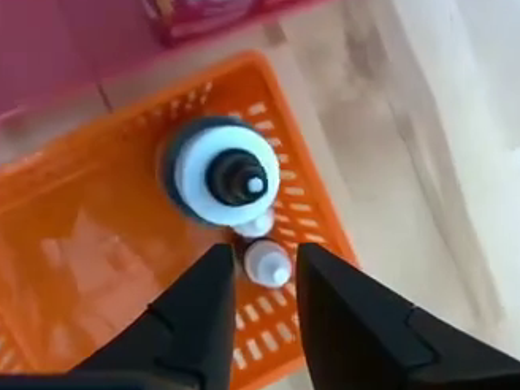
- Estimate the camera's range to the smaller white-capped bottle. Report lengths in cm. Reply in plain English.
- Measured from the camera, the smaller white-capped bottle is 20.4 cm away.
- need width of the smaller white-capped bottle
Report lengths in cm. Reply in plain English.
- The smaller white-capped bottle is roughly 2.1 cm across.
